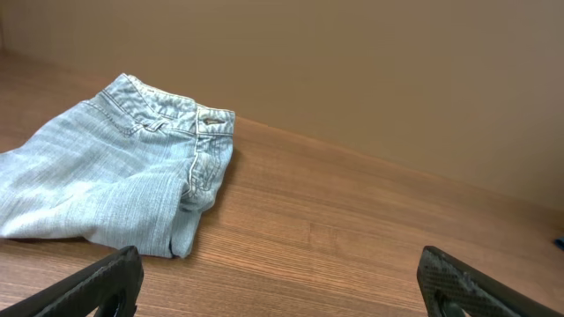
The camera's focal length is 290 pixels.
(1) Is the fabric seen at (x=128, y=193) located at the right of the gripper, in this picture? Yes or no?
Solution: No
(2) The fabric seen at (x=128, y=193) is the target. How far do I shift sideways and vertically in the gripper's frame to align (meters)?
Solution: 0.140 meters to the left, 0.069 meters down
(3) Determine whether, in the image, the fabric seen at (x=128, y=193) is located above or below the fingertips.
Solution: Above
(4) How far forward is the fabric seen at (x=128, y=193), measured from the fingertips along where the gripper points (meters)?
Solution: Roughly 0.147 meters
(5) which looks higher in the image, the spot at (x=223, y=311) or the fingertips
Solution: The fingertips
